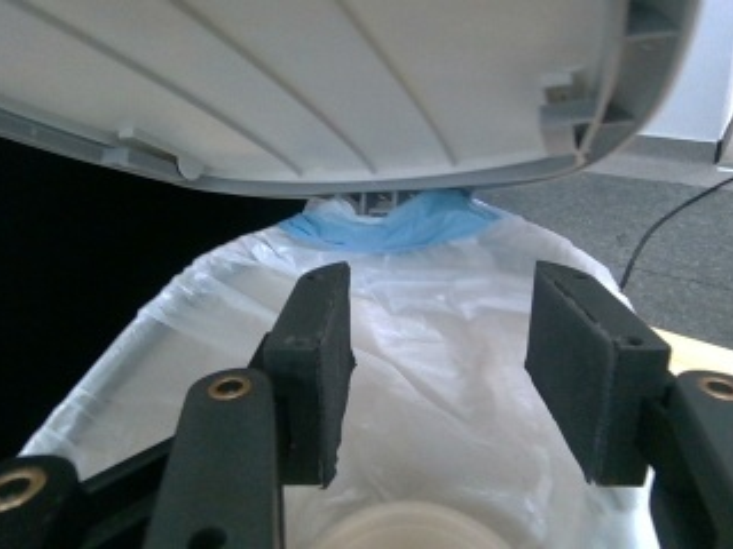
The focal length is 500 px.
- Please verify whether the lens is less than 0.33 m from the raised lid at <292, 88>. Yes or no?
- yes
- Which is at less depth: the spot at <686, 156> or the spot at <592, 136>? Tell me briefly.
- Should be the spot at <592, 136>.
- Would you say the spot at <553, 193> or the spot at <253, 62> is farther from the camera? Answer in a sentence.
- That would be the spot at <553, 193>.
- closer to camera: the spot at <330, 248> or the spot at <312, 428>? Answer in a sentence.
- That's the spot at <312, 428>.
- Straight-line distance, the spot at <253, 62> to the spot at <686, 156>? A rough figure will do. Tell me briefly.
- ~1.74 m
- Measure how far the spot at <225, 69> and the raised lid at <292, 88> are from each other. A rough figure will do. Tell me briefly.
- Around 0.02 m.
- what's the real distance the spot at <592, 136> to the spot at <312, 428>
A rough figure will do. Answer in a sentence.
- That's roughly 0.10 m.
